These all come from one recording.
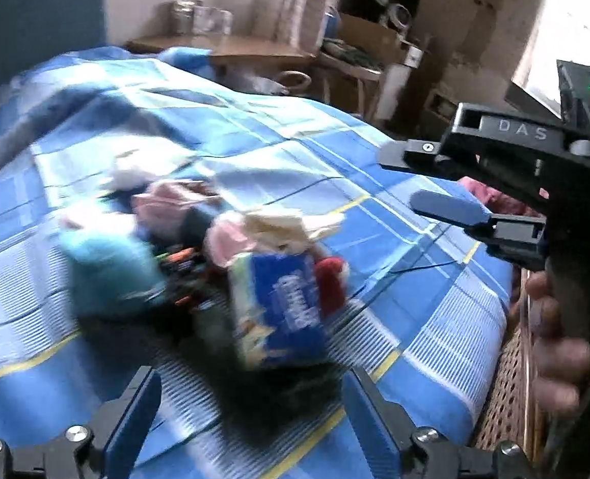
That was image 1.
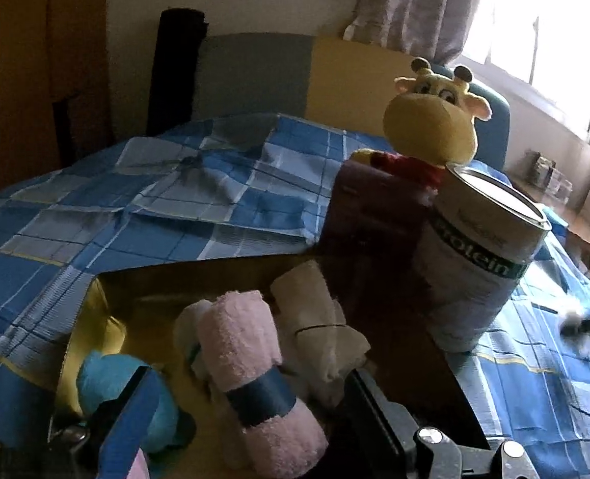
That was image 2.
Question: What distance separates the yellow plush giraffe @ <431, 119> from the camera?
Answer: 11.3 inches

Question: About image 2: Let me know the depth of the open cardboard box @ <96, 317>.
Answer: 9.3 inches

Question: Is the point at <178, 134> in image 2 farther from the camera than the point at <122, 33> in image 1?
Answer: no

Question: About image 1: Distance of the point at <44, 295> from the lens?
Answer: 7.5 inches

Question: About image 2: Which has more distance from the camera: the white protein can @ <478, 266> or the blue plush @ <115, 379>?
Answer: the white protein can

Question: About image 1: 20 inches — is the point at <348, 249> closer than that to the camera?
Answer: yes

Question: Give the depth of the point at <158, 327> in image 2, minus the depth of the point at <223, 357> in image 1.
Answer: 3.8 inches

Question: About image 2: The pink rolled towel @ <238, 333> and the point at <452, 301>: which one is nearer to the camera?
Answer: the pink rolled towel @ <238, 333>

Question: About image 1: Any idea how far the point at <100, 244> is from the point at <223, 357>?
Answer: 4.2 inches

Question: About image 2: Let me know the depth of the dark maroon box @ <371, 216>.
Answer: 13.0 inches

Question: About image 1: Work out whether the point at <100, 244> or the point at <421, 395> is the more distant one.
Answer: the point at <421, 395>

